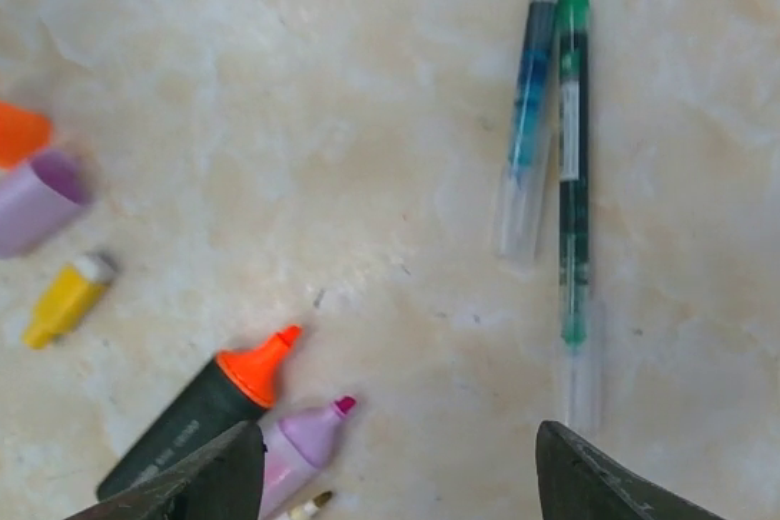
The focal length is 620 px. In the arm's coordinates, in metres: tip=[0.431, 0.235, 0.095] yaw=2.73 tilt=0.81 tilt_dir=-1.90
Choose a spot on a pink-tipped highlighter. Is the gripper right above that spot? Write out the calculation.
Pink-tipped highlighter: pixel (301, 440)
Going straight down, the gripper lands at: (421, 393)
Gap right in the image ~ -0.040 m
Gap up in the image ~ -0.015 m
Image right, in the arm's axes = (cos(yaw), sin(yaw)) = (cos(2.73), sin(2.73)) = (-0.916, 0.400)
Image up, in the arm's axes = (-sin(yaw), cos(yaw)) = (-0.400, -0.916)
Move = gap right * image right + gap up * image up = -0.040 * (-0.916, 0.400) + (-0.015) * (-0.400, -0.916) = (0.043, -0.002) m
Goal = tip + move = (0.431, 0.235) + (0.043, -0.002) = (0.474, 0.233) m
Length of the move = sqrt(0.043**2 + (-0.002)**2) = 0.043 m
Lined up (within 0.02 m)? 0.043 >= 0.02, so no
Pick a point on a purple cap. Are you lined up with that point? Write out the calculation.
Purple cap: pixel (35, 199)
Going straight down, the gripper lands at: (421, 393)
Gap right in the image ~ -0.133 m
Gap up in the image ~ 0.066 m
Image right, in the arm's axes = (cos(yaw), sin(yaw)) = (cos(2.73), sin(2.73)) = (-0.916, 0.400)
Image up, in the arm's axes = (-sin(yaw), cos(yaw)) = (-0.400, -0.916)
Move = gap right * image right + gap up * image up = -0.133 * (-0.916, 0.400) + 0.066 * (-0.400, -0.916) = (0.095, -0.114) m
Goal = tip + move = (0.431, 0.235) + (0.095, -0.114) = (0.526, 0.121) m
Length of the move = sqrt(0.095**2 + (-0.114)**2) = 0.148 m
Lined up (within 0.02 m)? 0.148 >= 0.02, so no
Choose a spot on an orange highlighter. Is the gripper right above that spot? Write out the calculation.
Orange highlighter: pixel (228, 397)
Going straight down, the gripper lands at: (421, 393)
Gap right in the image ~ -0.065 m
Gap up in the image ~ -0.001 m
Image right, in the arm's axes = (cos(yaw), sin(yaw)) = (cos(2.73), sin(2.73)) = (-0.916, 0.400)
Image up, in the arm's axes = (-sin(yaw), cos(yaw)) = (-0.400, -0.916)
Move = gap right * image right + gap up * image up = -0.065 * (-0.916, 0.400) + (-0.001) * (-0.400, -0.916) = (0.060, -0.025) m
Goal = tip + move = (0.431, 0.235) + (0.060, -0.025) = (0.491, 0.210) m
Length of the move = sqrt(0.060**2 + (-0.025)**2) = 0.065 m
Lined up (within 0.02 m)? 0.065 >= 0.02, so no
